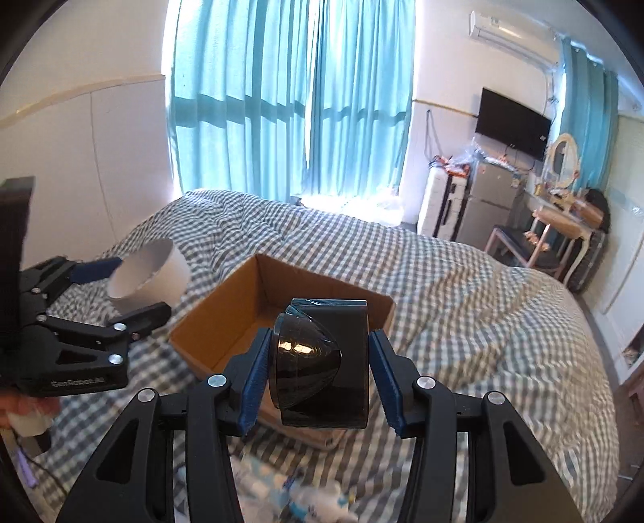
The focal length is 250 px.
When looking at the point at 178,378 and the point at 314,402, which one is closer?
the point at 314,402

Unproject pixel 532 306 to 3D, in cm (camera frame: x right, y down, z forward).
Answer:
(48.2, 8.4, 41.1)

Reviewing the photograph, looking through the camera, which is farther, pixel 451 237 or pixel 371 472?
pixel 451 237

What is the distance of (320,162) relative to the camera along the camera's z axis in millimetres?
2287

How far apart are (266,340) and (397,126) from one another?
236.0cm

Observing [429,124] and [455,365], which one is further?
[429,124]

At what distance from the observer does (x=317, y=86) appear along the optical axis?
1.820 m

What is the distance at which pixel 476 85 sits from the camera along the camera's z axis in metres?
1.329

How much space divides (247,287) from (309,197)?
6.962 feet

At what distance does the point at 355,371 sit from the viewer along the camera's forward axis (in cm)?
10.9

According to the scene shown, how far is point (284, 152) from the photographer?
1751 millimetres

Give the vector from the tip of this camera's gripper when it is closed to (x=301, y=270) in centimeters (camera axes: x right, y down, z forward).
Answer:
(-3.0, -3.6, 21.6)

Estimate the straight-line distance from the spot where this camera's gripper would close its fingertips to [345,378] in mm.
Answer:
28

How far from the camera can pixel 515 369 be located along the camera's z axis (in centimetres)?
27.2

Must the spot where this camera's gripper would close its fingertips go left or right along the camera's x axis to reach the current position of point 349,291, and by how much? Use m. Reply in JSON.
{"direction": "right", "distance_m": 0.035}

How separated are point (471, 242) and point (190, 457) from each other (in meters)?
2.150

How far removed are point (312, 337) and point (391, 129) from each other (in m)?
2.348

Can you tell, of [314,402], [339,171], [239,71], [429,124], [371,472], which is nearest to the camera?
[314,402]

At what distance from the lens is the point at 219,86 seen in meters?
0.933

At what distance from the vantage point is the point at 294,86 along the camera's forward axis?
1581mm

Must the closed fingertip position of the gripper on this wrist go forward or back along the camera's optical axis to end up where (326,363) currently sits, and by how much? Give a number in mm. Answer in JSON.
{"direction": "back", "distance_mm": 23}

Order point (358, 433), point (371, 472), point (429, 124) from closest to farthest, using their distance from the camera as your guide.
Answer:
point (371, 472)
point (358, 433)
point (429, 124)

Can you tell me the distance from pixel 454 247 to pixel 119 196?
105.0 cm

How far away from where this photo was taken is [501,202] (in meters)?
1.514

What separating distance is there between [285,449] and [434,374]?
221mm

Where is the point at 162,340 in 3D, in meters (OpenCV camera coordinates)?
(-0.231, 0.102, 0.296)

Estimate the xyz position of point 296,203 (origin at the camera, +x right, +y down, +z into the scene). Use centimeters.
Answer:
(-22.7, -58.8, 212.8)
